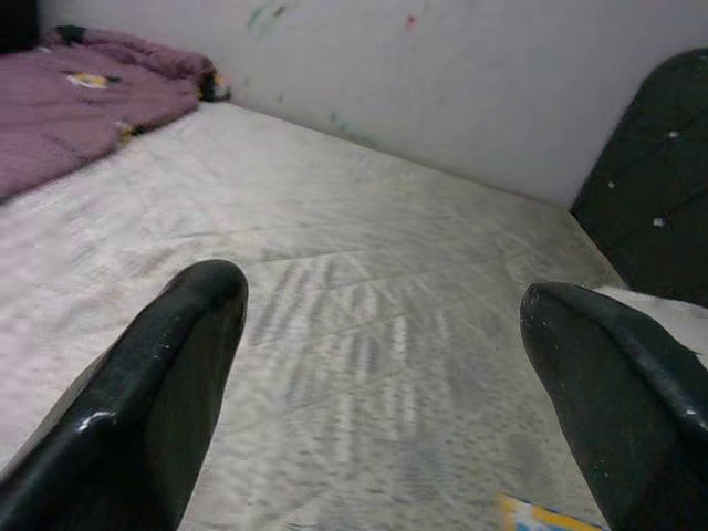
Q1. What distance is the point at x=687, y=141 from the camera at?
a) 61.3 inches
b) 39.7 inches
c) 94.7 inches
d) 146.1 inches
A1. b) 39.7 inches

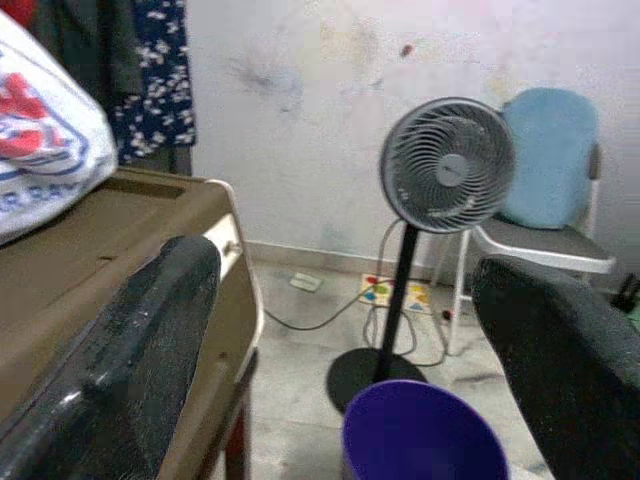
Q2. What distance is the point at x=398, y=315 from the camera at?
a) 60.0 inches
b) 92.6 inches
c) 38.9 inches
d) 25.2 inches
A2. c) 38.9 inches

